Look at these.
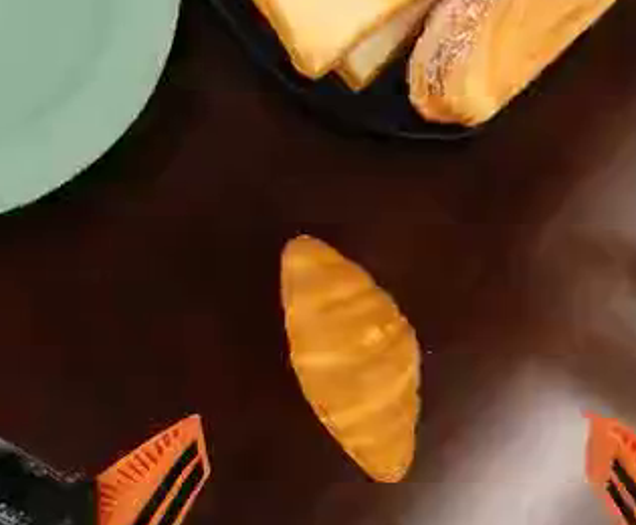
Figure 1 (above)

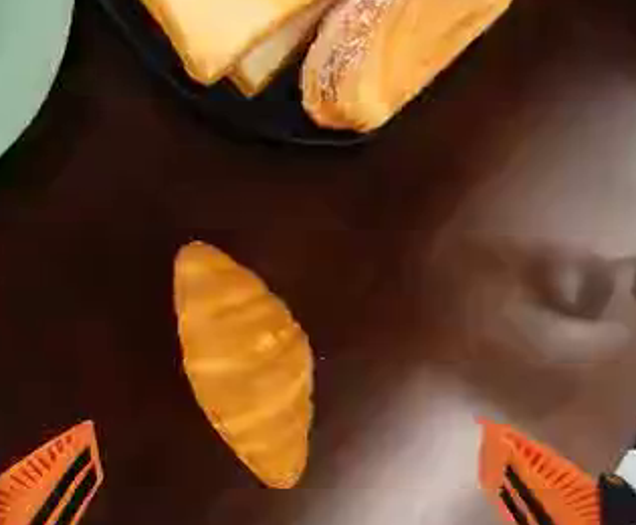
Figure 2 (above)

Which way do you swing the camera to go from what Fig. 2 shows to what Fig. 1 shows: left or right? left
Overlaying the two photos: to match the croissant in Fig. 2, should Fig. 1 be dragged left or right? left
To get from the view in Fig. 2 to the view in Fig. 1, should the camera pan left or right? left
